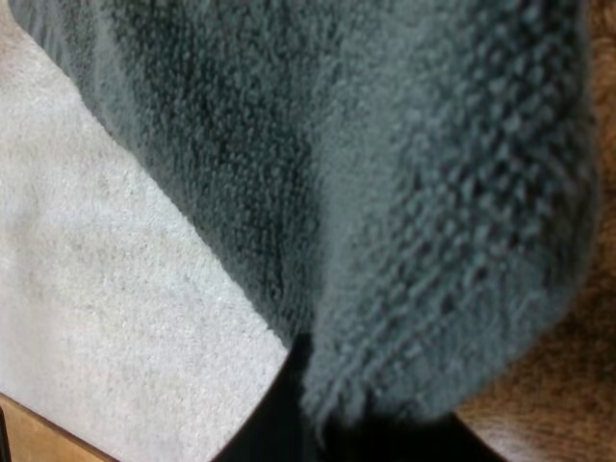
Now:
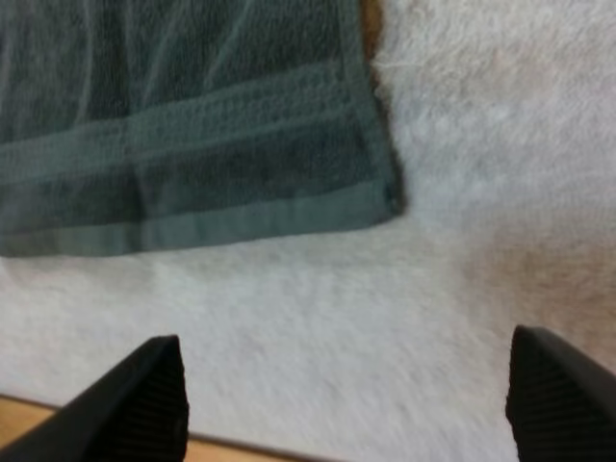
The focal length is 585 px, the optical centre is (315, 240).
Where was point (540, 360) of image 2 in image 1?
on the gripper
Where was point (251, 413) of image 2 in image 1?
out of view
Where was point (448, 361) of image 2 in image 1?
out of view
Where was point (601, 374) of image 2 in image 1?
on the gripper
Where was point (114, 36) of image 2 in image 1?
out of view
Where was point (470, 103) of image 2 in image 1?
out of view
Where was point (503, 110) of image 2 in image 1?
out of view
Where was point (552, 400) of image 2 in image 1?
on the gripper
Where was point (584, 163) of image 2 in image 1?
out of view
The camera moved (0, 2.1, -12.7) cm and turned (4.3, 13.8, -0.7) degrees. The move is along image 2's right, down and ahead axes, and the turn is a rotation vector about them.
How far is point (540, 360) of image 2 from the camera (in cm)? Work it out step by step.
Match in image 1: it moves with the camera, so can't triangulate
Depth by eye ≈ 9.6 cm
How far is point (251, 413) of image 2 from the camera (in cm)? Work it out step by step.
Match in image 1: out of view, so can't triangulate
Depth by eye ≈ 29.4 cm
